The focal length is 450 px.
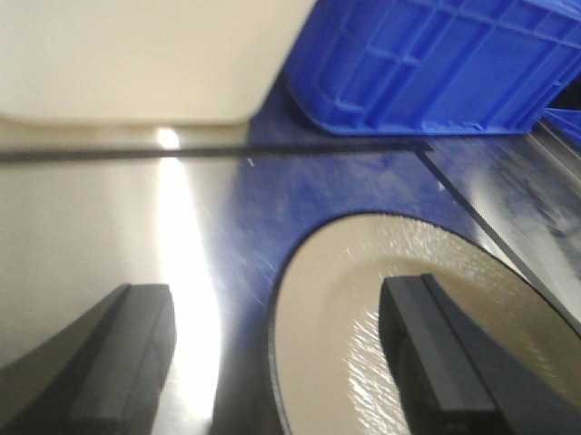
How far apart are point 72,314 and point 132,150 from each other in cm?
12.7

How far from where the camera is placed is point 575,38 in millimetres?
500

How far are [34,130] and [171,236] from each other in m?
0.113

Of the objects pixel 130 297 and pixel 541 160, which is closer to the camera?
pixel 130 297

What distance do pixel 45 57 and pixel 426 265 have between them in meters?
0.251

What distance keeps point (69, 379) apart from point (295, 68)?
0.388 m

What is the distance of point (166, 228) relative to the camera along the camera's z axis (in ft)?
0.908

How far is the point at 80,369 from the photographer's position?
0.079m

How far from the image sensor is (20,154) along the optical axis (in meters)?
0.271

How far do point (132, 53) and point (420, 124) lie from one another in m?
0.324

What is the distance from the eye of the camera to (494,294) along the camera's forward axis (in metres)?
0.278

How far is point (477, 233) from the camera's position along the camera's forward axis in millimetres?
422

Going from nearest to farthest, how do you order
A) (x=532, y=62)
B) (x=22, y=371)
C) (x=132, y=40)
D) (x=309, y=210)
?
(x=22, y=371) < (x=132, y=40) < (x=309, y=210) < (x=532, y=62)

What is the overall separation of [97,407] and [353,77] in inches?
14.14

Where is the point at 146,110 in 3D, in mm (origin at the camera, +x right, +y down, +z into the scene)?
(-93, -61, 314)

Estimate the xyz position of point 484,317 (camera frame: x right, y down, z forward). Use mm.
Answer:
(124, 73, 274)

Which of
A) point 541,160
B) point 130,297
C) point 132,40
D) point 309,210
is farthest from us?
point 541,160

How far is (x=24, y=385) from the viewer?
73 millimetres

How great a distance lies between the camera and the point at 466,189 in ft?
1.546

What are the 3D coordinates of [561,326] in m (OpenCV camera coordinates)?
(0.167, 0.077, 0.267)

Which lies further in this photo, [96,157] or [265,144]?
[265,144]

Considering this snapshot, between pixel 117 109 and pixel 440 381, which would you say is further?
pixel 117 109

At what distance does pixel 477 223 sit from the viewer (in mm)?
434
